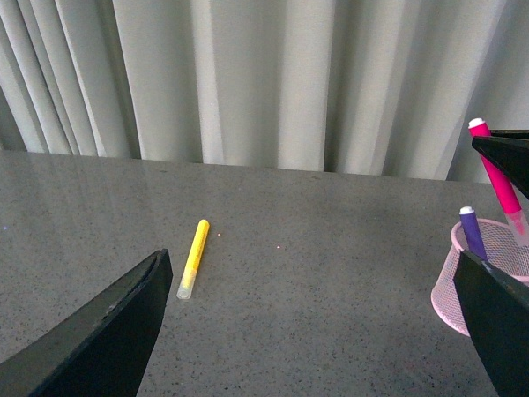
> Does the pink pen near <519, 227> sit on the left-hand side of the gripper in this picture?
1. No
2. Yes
1. No
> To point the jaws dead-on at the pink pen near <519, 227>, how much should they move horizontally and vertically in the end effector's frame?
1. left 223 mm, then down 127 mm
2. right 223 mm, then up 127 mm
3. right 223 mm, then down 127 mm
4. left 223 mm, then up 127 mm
3. right 223 mm, then down 127 mm
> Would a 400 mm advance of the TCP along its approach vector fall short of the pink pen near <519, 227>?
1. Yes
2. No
2. No
